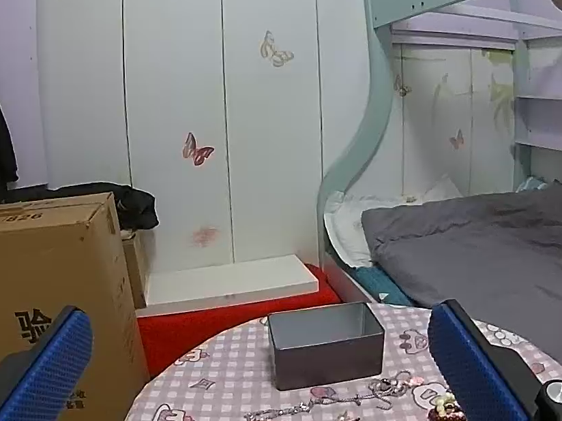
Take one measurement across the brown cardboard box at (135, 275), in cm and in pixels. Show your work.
Physical size ≈ 27.3 cm
Edges: (134, 230), (137, 308)
Apparent size = √((137 - 134)² + (308 - 230)²) = 78 px
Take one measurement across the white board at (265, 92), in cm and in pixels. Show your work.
Physical size ≈ 38.4 cm
Edges: (226, 94), (318, 91)
Apparent size = √((318 - 226)² + (94 - 91)²) = 92 px
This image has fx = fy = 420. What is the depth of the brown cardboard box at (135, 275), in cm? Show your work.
Depth = focal length × physical size / apparent size = 420 × 27.3 / 78 = 147.0 cm
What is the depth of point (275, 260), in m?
1.78
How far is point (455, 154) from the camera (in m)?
1.89
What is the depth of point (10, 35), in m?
1.35
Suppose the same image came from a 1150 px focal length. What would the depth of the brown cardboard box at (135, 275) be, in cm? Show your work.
Depth = focal length × physical size / apparent size = 1150 × 27.3 / 78 = 402.5 cm
